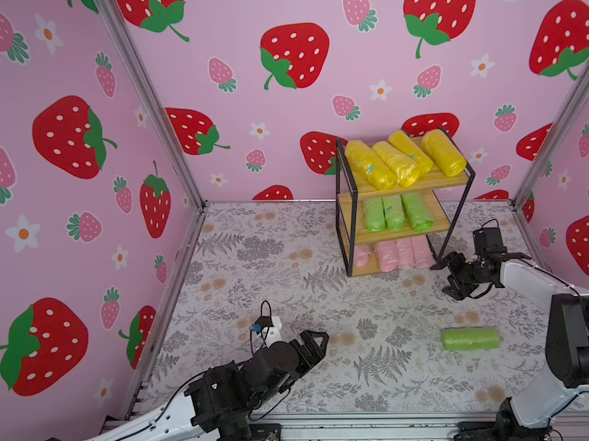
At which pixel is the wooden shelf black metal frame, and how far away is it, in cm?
(399, 229), 91.4 cm
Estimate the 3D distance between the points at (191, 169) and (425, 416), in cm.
103.0
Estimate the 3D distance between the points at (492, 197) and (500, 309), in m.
0.473
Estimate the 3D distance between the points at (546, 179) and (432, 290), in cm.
55.1
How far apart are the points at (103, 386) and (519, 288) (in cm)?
93.1
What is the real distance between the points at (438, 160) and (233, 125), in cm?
62.6
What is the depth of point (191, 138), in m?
1.062
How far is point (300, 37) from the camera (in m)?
0.851
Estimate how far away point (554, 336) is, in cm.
50.4
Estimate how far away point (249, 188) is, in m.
1.214
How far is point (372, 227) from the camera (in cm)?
90.4
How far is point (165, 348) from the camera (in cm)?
89.3
